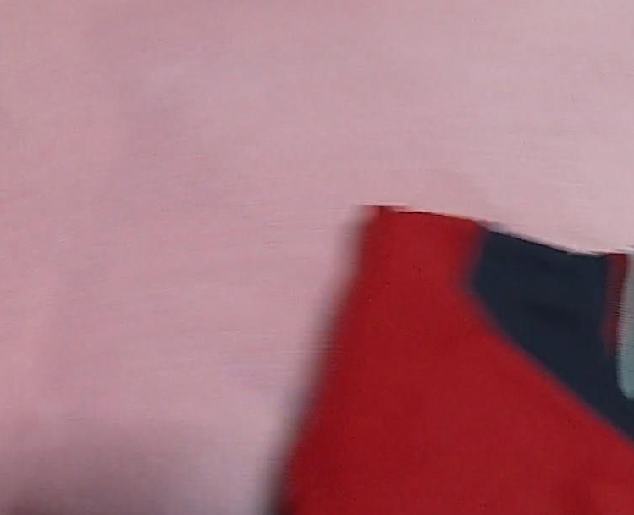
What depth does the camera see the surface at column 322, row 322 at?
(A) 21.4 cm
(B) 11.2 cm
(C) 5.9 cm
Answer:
A
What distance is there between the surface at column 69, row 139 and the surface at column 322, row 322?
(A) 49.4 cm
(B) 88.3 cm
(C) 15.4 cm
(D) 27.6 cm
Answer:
C
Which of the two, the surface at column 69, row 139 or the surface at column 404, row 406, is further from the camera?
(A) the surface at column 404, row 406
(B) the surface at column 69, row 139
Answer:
B
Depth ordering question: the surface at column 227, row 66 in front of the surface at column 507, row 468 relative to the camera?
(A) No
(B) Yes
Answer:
A
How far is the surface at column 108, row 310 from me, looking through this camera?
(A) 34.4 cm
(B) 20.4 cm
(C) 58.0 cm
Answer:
B
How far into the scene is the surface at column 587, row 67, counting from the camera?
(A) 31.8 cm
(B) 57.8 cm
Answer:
A
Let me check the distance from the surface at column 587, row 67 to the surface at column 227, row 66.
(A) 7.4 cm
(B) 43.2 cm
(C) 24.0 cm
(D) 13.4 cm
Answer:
C
